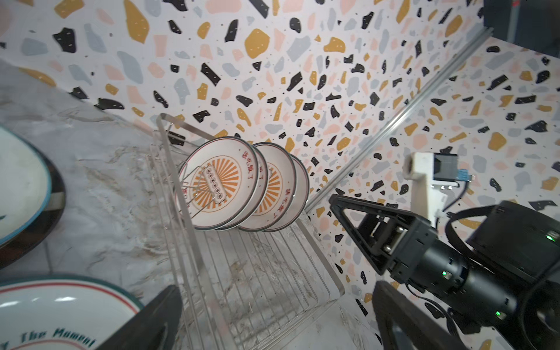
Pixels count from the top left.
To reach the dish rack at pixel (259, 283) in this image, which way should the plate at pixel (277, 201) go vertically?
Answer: down
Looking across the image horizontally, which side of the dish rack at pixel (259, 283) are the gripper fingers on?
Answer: right
